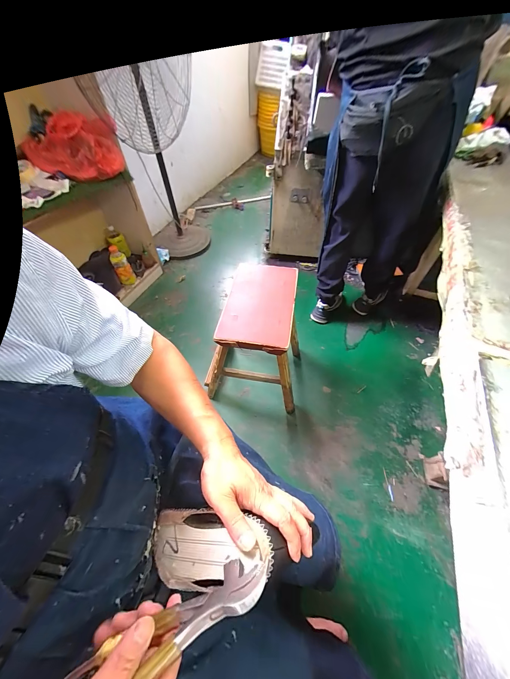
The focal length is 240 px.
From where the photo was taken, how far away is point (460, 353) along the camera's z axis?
1.383 ft

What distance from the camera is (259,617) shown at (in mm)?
361

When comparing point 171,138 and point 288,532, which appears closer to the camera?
point 288,532

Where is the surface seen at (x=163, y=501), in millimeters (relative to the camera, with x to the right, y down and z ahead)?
(-141, 250, 377)

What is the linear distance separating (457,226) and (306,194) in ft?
2.497

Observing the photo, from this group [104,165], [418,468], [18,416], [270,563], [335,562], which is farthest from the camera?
[104,165]

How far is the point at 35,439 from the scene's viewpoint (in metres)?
0.200

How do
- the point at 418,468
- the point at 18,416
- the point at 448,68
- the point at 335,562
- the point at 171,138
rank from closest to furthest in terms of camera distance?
the point at 18,416, the point at 335,562, the point at 448,68, the point at 418,468, the point at 171,138

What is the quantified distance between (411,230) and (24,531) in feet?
3.763

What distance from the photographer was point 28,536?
0.660ft

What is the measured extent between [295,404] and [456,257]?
723 mm

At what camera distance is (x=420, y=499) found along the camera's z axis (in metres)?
0.834

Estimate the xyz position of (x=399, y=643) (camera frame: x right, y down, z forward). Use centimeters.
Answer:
(38.4, 80.7, 64.9)

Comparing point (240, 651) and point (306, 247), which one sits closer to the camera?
point (240, 651)

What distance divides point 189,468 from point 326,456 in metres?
0.678

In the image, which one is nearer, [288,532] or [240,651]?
[288,532]

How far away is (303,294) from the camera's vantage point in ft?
4.396

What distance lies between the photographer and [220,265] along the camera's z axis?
160.1 cm

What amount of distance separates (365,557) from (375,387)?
58.8 cm

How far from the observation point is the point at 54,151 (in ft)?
3.246

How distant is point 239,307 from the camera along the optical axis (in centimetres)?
76.6

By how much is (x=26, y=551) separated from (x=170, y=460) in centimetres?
21.5

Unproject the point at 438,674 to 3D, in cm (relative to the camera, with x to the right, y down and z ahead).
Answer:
(46.2, 84.6, 61.8)
